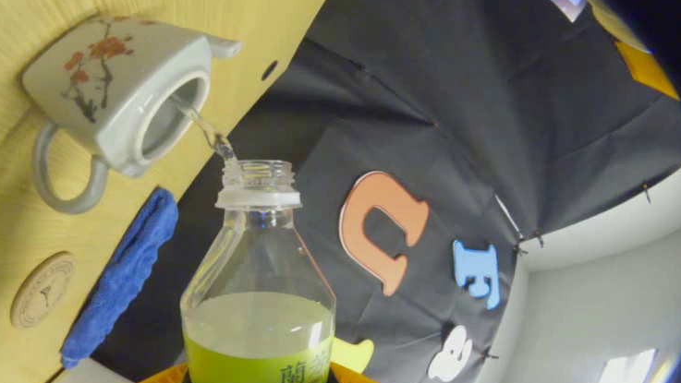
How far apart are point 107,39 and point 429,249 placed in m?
1.000

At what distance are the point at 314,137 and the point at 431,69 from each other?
41.9 cm

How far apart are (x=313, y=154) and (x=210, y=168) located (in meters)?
0.275

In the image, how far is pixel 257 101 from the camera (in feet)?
2.427

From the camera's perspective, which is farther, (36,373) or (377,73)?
(377,73)

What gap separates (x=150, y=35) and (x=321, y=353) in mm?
153

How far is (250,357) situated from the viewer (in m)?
0.075

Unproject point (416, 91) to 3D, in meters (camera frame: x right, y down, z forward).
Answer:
(0.267, -0.377, 0.924)

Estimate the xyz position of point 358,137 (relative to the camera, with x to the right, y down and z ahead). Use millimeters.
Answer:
(58, -182, 885)

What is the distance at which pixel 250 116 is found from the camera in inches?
28.23

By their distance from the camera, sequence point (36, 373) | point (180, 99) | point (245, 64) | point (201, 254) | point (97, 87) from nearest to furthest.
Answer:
1. point (97, 87)
2. point (180, 99)
3. point (36, 373)
4. point (245, 64)
5. point (201, 254)

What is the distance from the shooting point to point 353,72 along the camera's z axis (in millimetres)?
946

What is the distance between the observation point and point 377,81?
3.213 feet

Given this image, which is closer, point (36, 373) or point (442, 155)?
point (36, 373)

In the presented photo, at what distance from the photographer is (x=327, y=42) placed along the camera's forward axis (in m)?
0.846

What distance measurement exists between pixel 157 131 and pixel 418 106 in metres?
1.000

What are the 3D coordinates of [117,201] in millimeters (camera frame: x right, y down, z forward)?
(-271, 5, 293)

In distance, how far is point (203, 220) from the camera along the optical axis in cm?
57.9

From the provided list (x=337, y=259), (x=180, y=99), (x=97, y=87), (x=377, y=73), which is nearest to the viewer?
(x=97, y=87)

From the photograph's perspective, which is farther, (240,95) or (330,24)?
(330,24)

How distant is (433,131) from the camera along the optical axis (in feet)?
3.636

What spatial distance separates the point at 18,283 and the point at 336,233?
2.239ft

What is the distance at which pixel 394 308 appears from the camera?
2.643ft
